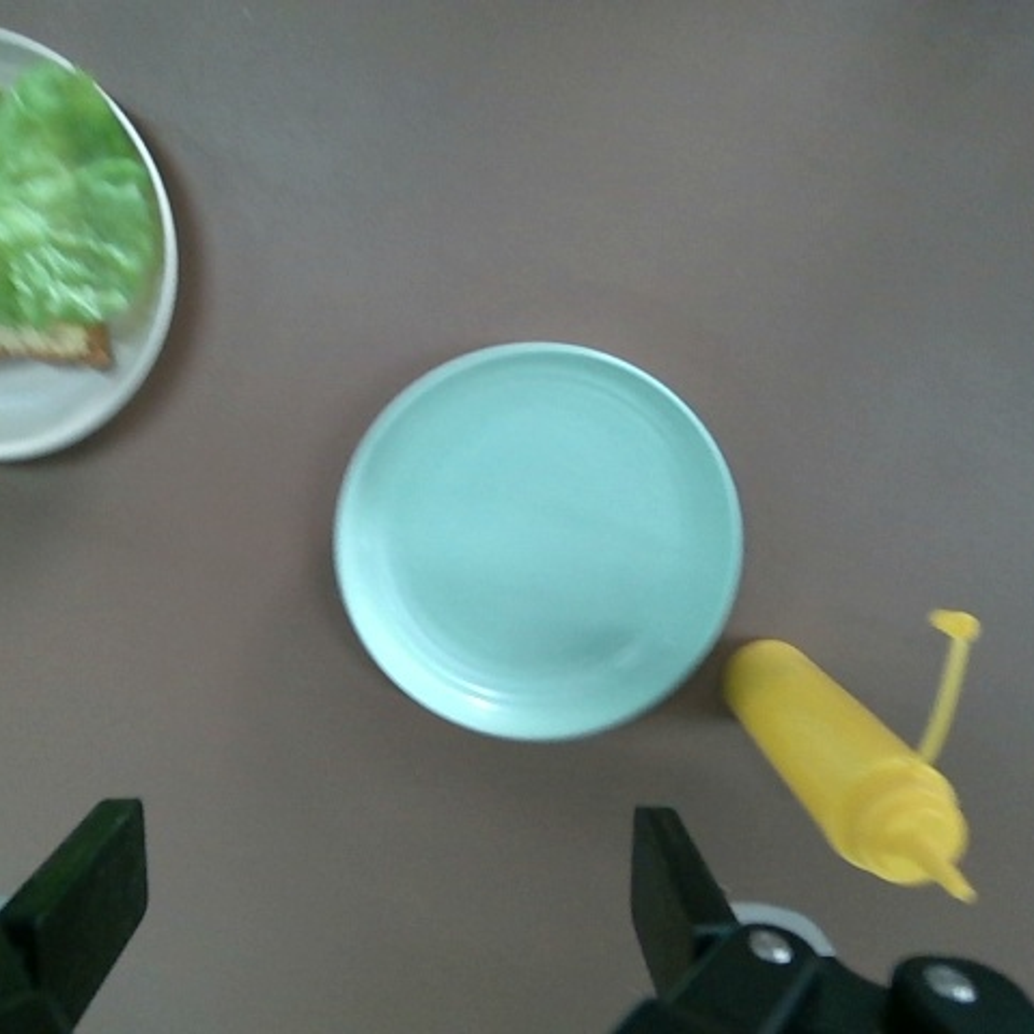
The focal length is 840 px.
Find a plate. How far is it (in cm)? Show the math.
Location: (539, 522)
Opposite edges: (334, 540), (742, 540)
Span in pixels = 742 − 334 = 408 px
True span ≈ 20.0 cm
Depth = focal length × true span ÷ span in pixels = 840 × 20.0 ÷ 408 = 41.2 cm
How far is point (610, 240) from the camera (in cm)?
41.0
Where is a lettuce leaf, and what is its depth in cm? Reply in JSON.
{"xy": [18, 203], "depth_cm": 37.7}
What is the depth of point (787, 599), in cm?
43.9
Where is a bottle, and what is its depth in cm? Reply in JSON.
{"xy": [879, 798], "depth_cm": 30.2}
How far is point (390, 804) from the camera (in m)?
0.47
